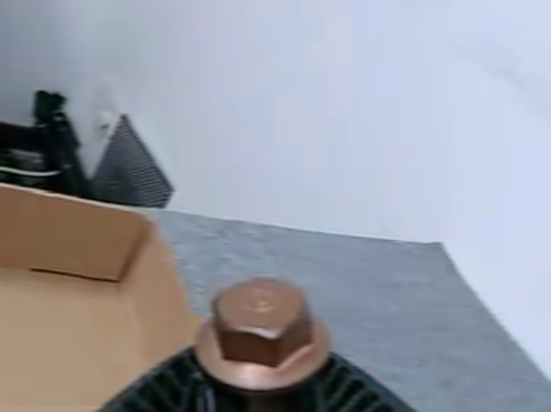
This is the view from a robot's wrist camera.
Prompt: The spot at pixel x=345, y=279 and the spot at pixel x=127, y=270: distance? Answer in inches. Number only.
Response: 10

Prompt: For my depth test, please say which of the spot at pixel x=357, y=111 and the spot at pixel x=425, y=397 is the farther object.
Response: spot at pixel x=357, y=111

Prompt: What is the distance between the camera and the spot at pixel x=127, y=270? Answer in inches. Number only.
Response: 21

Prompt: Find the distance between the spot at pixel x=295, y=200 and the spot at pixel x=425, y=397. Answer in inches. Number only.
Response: 18

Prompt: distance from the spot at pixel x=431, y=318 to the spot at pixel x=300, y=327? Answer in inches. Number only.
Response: 24

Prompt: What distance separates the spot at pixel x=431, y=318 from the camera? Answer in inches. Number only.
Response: 28

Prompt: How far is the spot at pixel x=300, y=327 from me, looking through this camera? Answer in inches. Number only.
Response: 5

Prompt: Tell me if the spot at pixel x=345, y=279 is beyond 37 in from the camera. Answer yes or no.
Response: No

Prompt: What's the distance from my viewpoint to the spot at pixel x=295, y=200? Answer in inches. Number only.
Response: 40

